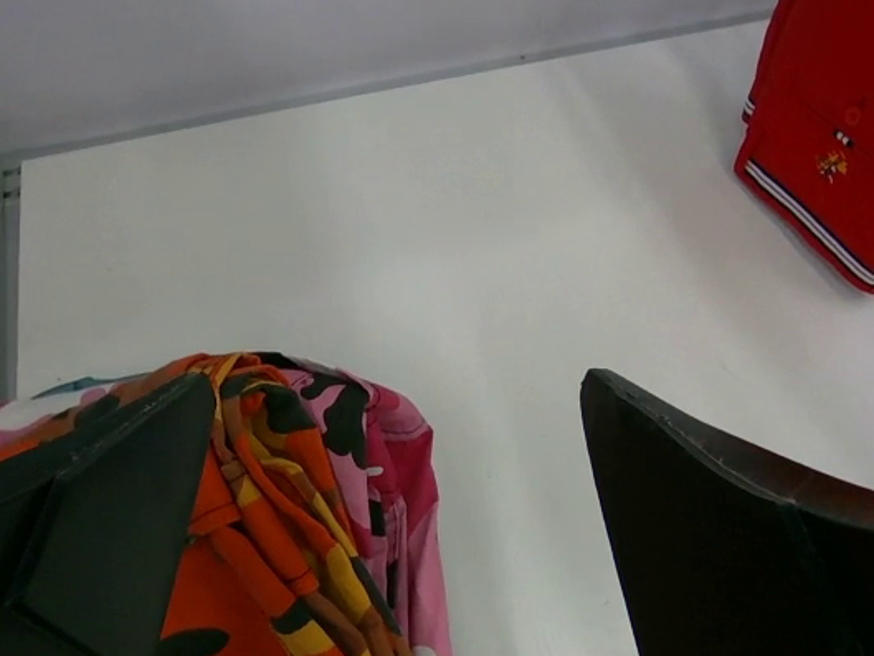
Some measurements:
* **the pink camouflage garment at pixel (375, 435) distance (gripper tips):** 6in.
